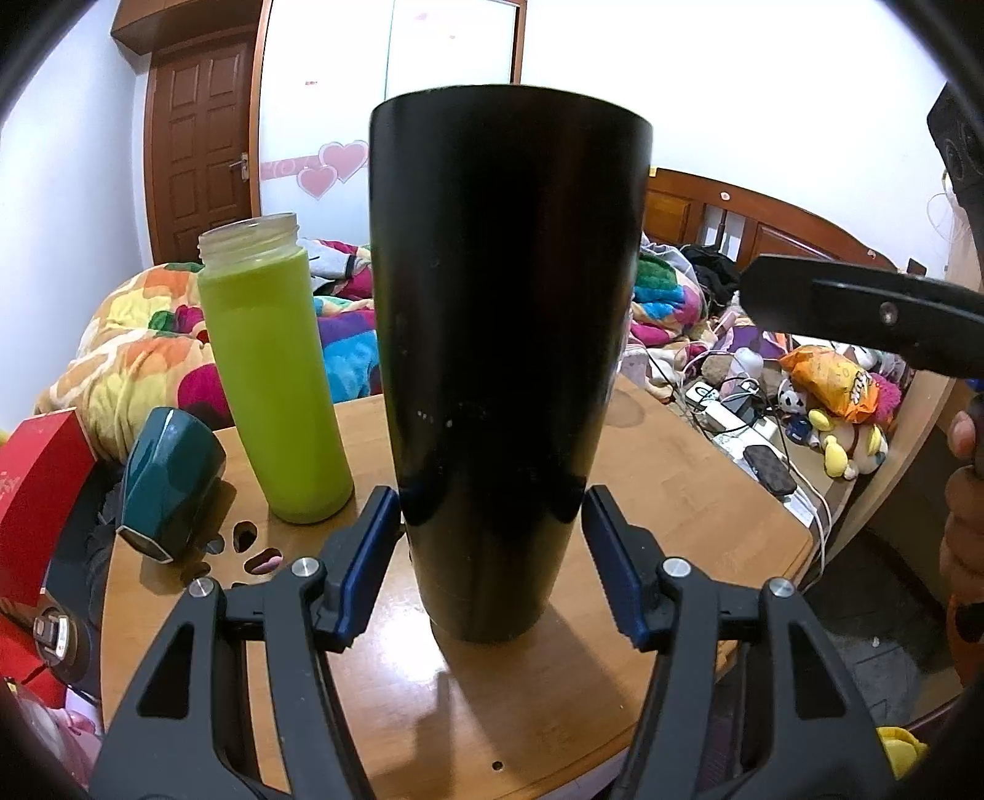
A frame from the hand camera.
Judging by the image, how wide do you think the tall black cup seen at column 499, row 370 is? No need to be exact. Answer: For the tall black cup seen at column 499, row 370, the width is 5 centimeters.
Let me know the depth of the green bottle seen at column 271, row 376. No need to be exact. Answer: The range from the camera to the green bottle seen at column 271, row 376 is 16 centimeters.
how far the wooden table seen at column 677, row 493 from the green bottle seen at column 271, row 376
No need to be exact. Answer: Taking depth into account, the wooden table seen at column 677, row 493 and the green bottle seen at column 271, row 376 are 28 centimeters apart.
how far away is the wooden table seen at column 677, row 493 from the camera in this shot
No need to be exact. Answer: The wooden table seen at column 677, row 493 sits 26 centimeters from the camera.
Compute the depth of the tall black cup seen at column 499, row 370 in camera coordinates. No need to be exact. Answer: The camera is separated from the tall black cup seen at column 499, row 370 by 7 centimeters.
